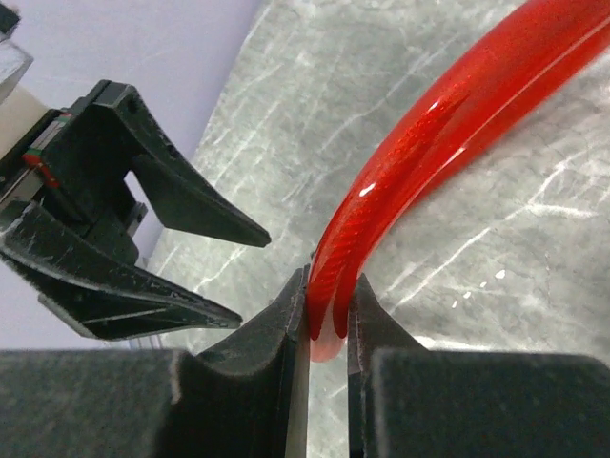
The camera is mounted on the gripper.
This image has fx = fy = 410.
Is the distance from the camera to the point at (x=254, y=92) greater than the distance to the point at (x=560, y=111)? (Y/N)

Y.

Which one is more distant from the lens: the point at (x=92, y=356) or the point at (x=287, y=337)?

Farther: the point at (x=287, y=337)

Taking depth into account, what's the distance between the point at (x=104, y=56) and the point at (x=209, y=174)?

It comes to 6.3 inches.

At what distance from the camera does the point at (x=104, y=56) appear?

About 18.1 inches from the camera.

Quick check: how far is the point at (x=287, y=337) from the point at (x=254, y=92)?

Estimated: 15.2 inches.

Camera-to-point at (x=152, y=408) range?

Somewhere near 1.4 inches.

